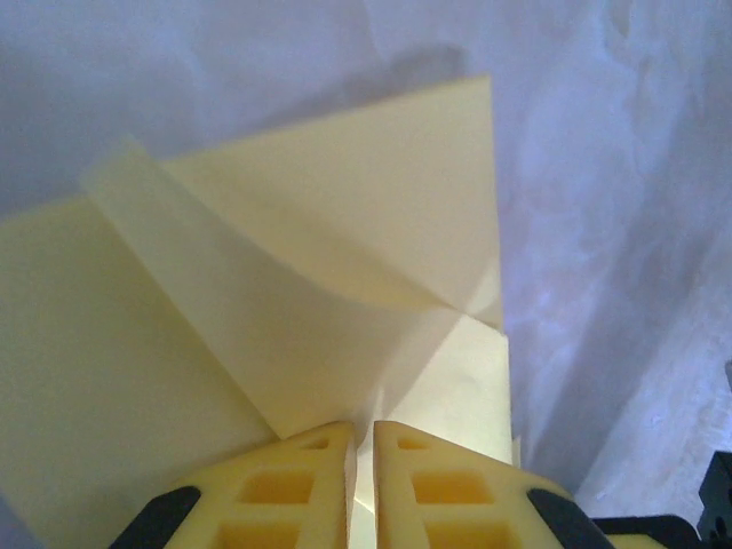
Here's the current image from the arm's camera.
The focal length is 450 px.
the paper @ (x=344, y=229) depth (from camera) (centimetres): 8.2
dist point (x=618, y=138) to the paper @ (x=344, y=229) (centimetres): 10.1
nearer of point (x=151, y=220) and point (x=549, y=238): point (x=151, y=220)
camera range to point (x=618, y=138) (centimetres): 13.4
point (x=631, y=150) depth (from camera) (centimetres): 14.0
